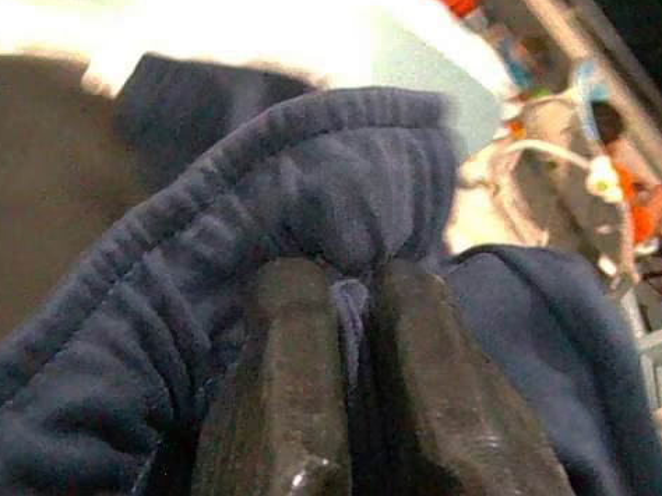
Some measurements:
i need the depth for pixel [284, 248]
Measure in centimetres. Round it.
The depth is 10 cm.
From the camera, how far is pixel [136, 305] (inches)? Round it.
3 in, roughly.
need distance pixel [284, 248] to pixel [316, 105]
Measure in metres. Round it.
That's roughly 0.03 m.
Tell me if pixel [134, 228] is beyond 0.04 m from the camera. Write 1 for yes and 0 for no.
1
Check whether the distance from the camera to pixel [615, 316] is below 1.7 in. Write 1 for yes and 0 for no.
0
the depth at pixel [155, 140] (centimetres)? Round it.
That's 13 cm.
